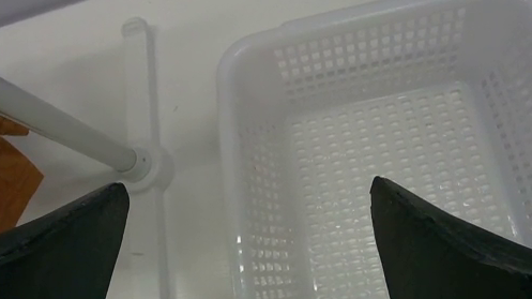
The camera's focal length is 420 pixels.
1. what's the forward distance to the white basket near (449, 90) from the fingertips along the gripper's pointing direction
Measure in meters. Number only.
0.216
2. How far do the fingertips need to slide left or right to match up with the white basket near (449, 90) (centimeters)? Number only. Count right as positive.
18.8
